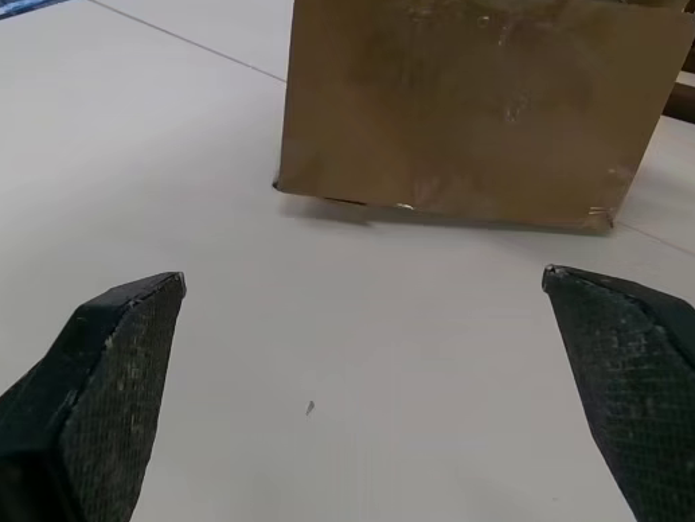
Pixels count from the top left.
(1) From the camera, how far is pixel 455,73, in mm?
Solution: Approximately 276 mm.
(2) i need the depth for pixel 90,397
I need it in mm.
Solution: Approximately 62 mm.
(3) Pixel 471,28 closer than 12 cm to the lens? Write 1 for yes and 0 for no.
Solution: 0
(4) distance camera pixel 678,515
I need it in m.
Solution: Approximately 0.070 m.
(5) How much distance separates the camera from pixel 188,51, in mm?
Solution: Approximately 493 mm.
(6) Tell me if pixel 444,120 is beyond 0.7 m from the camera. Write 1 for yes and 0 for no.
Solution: 0
